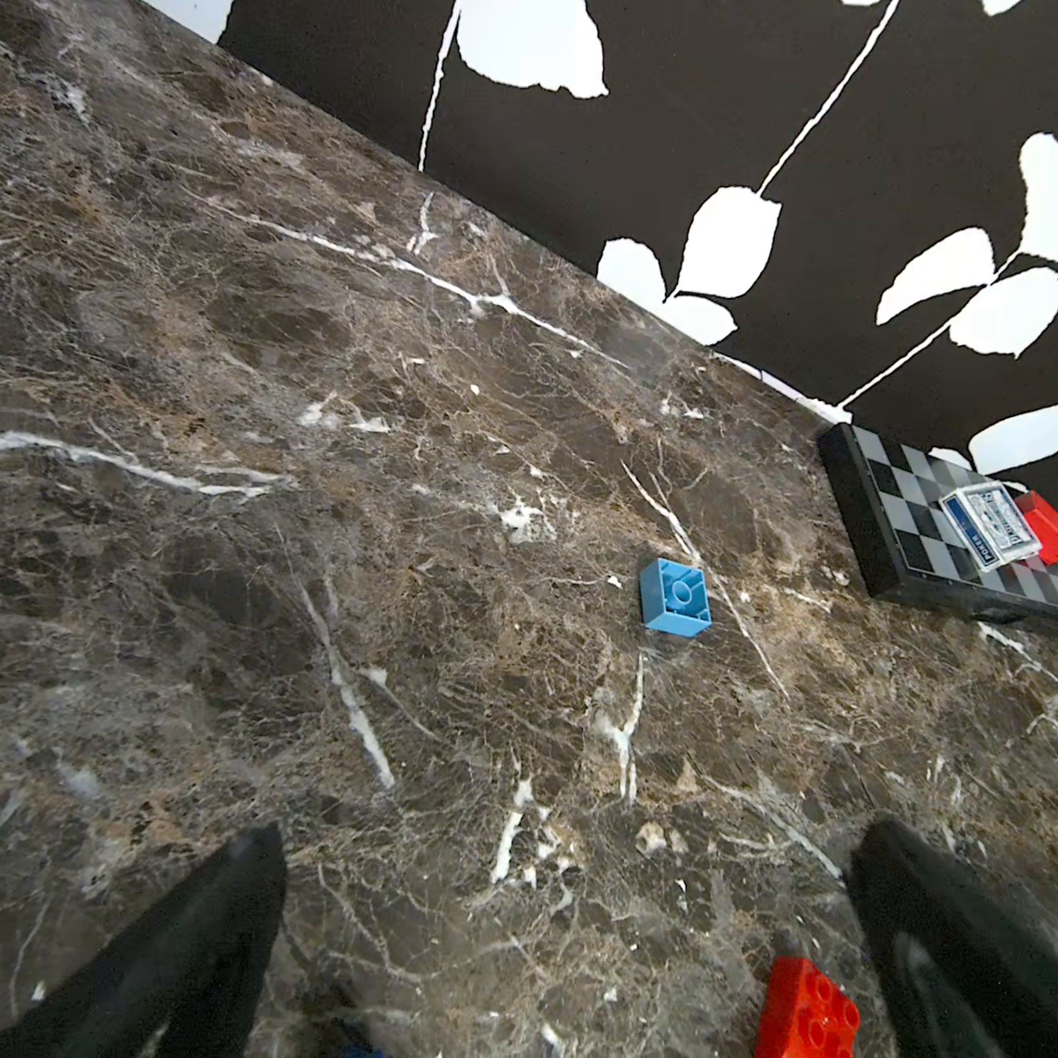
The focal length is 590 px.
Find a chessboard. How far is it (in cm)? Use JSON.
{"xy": [889, 482], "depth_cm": 49.2}
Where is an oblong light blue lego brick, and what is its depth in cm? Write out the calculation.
Position in the image: (672, 585)
Opposite edges: (672, 561), (678, 633)
Size in the image = √((678 - 672)² + (633 - 561)²) = 72 px
True size ≈ 3.9 cm
Distance from the camera = focal length · true size / size in the image = 590 · 3.9 / 72 = 32.0 cm
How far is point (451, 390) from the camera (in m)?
0.351
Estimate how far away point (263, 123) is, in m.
0.385
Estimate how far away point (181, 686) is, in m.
0.217
